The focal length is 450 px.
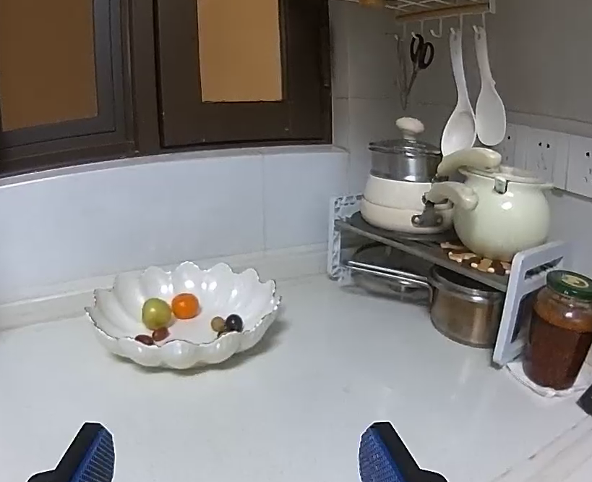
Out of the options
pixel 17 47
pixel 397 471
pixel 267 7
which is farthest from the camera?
pixel 267 7

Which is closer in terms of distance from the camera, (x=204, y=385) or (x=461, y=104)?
(x=204, y=385)

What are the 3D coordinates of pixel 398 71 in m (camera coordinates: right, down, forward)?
(0.220, -0.357, 0.871)

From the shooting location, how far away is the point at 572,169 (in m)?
0.598

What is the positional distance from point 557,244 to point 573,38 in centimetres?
32.6

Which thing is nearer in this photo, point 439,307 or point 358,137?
point 439,307

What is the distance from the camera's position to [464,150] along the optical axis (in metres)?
0.620

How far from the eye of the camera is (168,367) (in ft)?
1.854

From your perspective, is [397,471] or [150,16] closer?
[397,471]

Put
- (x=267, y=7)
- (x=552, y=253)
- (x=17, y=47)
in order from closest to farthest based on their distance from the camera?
1. (x=552, y=253)
2. (x=17, y=47)
3. (x=267, y=7)

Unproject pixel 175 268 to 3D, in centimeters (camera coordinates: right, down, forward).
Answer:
(-20.8, 4.6, 75.0)

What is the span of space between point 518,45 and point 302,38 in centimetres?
42.7

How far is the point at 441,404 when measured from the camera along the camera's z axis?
1.644ft

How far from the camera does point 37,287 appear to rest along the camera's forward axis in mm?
677

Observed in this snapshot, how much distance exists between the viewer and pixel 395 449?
10.3 centimetres

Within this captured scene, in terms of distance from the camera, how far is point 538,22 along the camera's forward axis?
23.21 inches

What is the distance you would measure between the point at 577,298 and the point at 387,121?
550 millimetres

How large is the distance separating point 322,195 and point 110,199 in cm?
40.8

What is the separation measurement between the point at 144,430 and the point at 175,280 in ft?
1.105

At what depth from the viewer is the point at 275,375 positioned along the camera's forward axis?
55.8 cm

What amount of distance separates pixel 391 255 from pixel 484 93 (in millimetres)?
411

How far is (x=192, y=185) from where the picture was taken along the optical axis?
766 mm

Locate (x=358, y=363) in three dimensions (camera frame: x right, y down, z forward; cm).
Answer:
(8.8, 16.6, 59.2)
